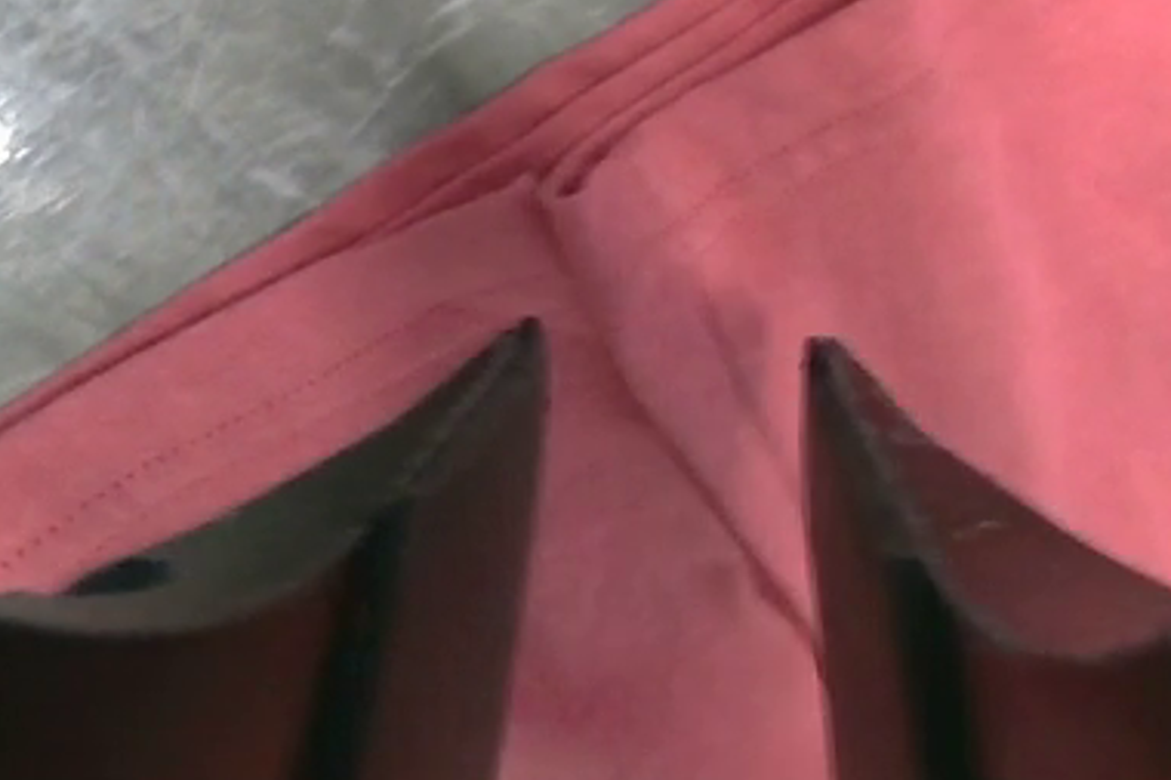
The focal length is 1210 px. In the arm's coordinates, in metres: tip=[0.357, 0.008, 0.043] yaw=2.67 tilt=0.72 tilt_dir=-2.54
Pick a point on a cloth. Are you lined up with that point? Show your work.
Cloth: pixel (1015, 124)
Where the gripper would land if lowered straight down: (603, 290)
Offset right in the picture ≈ 0.068 m
Offset up in the picture ≈ 0.020 m
Picture right, in the arm's axes = (cos(yaw), sin(yaw)) = (cos(2.67), sin(2.67)) = (-0.891, 0.454)
Picture up, in the arm's axes = (-sin(yaw), cos(yaw)) = (-0.454, -0.891)
Move = offset right × picture right + offset up × picture up = 0.068 × (-0.891, 0.454) + 0.020 × (-0.454, -0.891) = (-0.070, 0.013) m
Goal = tip + move = (0.357, 0.008) + (-0.070, 0.013) = (0.287, 0.021) m
Length of the move = √((-0.070)² + 0.013²) = 0.071 m
Lined up (within 0.02 m)? 0.071 ≥ 0.02, so no
